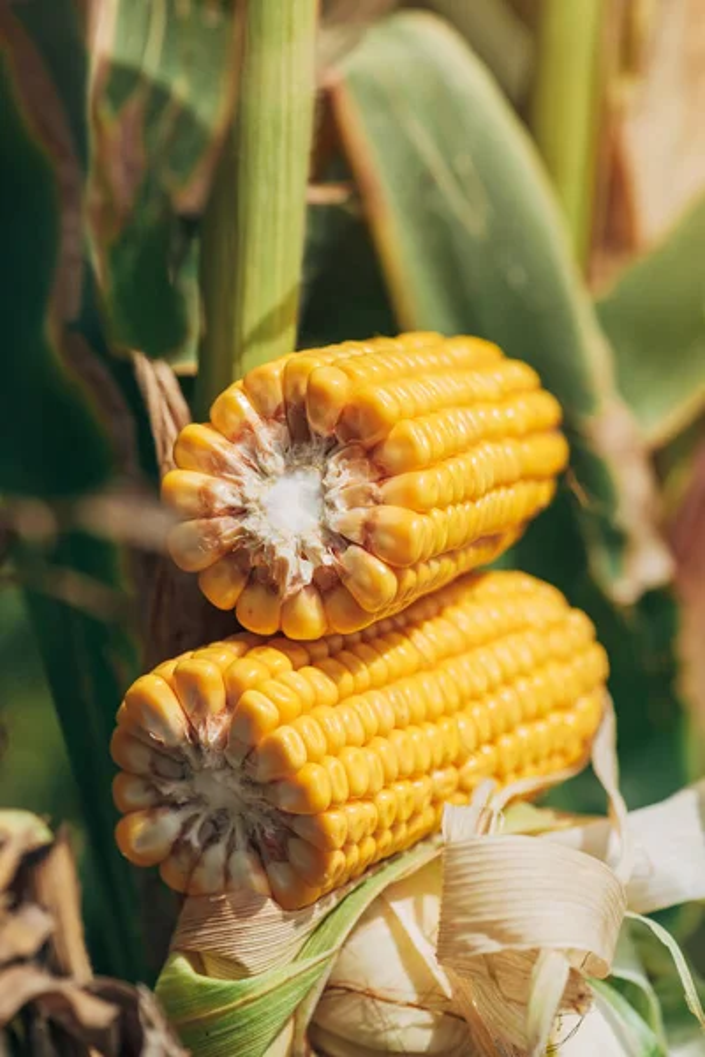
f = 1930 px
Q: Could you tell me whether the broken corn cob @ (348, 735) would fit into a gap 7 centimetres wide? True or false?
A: True.
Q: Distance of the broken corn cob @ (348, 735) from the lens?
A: The broken corn cob @ (348, 735) sits about 37.7 centimetres away.
